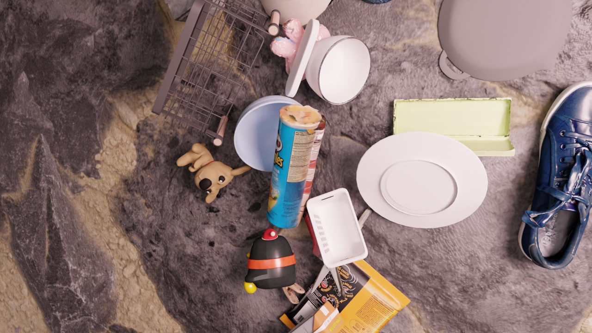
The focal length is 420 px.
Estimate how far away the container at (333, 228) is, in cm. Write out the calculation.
Edge pixels: (324, 193), (347, 264)
Real span ≈ 13.5 cm
Apparent span = √((347 - 324)² + (264 - 193)²) = 75 px
Distance from the camera = focal length × real span / apparent span = 420 × 13.5 / 75 = 75.6 cm
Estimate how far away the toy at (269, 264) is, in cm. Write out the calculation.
Edge pixels: (269, 228), (269, 289)
Real span ≈ 11.9 cm
Apparent span = 289 - 228 = 61 px
Distance from the camera = focal length × real span / apparent span = 420 × 11.9 / 61 = 81.9 cm
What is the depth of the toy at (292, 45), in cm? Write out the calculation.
Edge pixels: (285, 69), (328, 31)
Real span ≈ 10.3 cm
Apparent span = √((328 - 285)² + (69 - 31)²) = 57 px
Distance from the camera = focal length × real span / apparent span = 420 × 10.3 / 57 = 75.9 cm
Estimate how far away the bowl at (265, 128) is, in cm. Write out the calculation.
Edge pixels: (281, 95), (251, 167)
Real span ≈ 14.4 cm
Apparent span = √((281 - 251)² + (167 - 95)²) = 78 px
Distance from the camera = focal length × real span / apparent span = 420 × 14.4 / 78 = 77.5 cm
